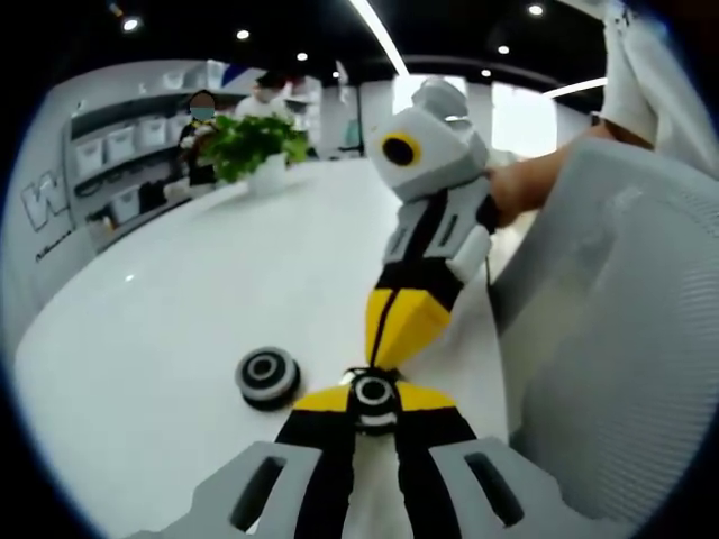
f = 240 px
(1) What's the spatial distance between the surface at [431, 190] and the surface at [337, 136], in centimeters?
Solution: 532.8 centimeters
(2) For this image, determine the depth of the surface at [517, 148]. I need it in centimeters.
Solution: 374.0 centimeters
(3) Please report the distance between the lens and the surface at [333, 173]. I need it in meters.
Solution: 1.010 meters
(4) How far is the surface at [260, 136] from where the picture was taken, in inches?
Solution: 22.2 inches
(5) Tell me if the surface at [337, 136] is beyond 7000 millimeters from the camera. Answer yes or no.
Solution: no
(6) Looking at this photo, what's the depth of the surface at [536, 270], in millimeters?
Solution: 180 millimeters
